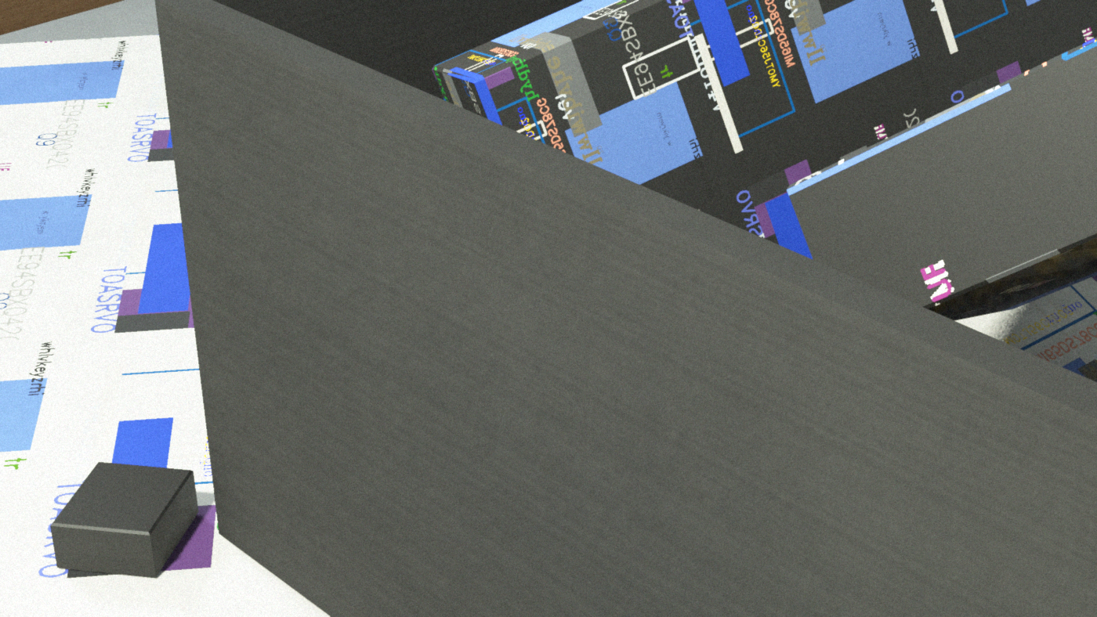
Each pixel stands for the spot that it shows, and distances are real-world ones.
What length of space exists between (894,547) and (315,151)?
0.19 m

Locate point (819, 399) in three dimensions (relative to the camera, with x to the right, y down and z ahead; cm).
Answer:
(5.3, 1.8, 42.0)

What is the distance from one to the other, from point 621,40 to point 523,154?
54 millimetres

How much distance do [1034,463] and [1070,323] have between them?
20.5 centimetres

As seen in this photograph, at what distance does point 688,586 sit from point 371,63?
0.691 ft

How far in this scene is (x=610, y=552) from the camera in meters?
0.49

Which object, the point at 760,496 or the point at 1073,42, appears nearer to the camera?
the point at 760,496

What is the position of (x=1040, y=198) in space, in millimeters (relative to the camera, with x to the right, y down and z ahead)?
(100, -22, 438)

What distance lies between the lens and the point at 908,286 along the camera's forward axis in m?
0.46

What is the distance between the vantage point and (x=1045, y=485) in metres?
0.38

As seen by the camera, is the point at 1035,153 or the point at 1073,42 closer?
the point at 1035,153

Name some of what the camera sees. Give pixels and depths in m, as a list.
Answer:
- block (124, 519): 0.636 m

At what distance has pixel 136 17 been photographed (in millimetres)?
3388

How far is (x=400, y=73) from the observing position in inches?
24.64

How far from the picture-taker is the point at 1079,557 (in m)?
0.38

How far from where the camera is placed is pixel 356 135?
0.52m

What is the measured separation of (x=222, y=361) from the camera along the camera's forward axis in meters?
0.61

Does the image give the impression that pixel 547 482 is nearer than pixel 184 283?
Yes
